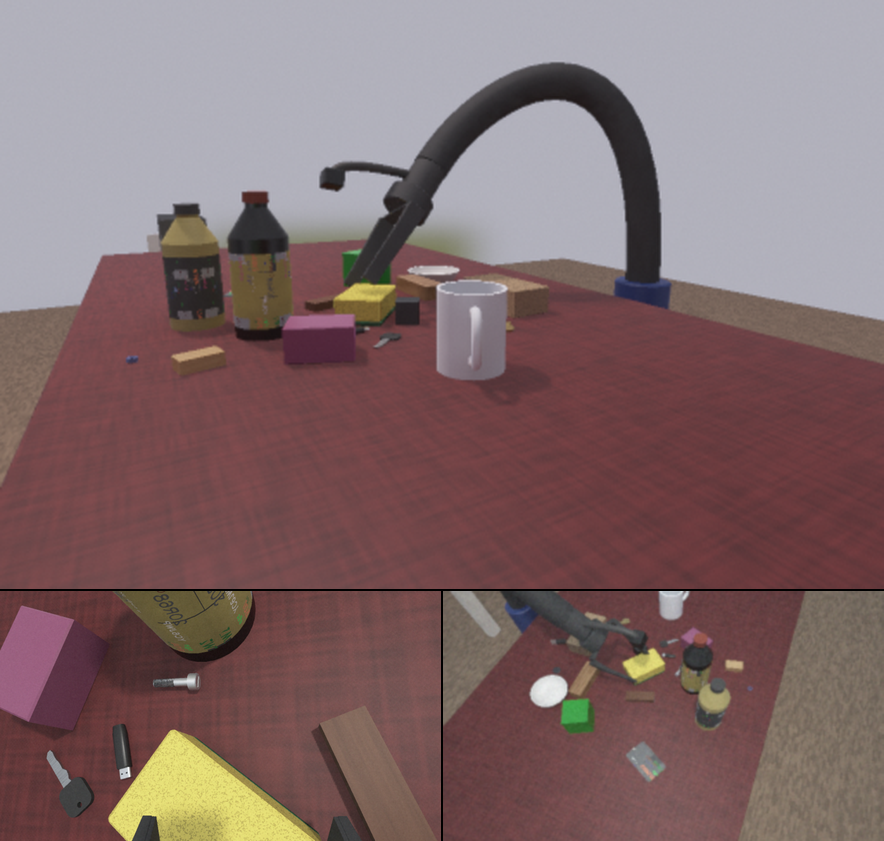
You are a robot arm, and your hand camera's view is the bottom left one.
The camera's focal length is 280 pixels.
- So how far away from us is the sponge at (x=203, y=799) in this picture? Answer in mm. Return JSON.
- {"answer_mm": 138}
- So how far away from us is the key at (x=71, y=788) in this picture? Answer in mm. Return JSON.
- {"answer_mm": 199}
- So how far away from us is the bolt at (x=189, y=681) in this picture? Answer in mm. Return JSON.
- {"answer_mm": 182}
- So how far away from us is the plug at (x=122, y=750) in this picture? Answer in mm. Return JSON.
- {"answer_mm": 189}
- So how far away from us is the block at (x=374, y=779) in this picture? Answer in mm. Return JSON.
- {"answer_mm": 141}
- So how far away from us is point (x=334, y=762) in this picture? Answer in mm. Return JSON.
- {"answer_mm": 159}
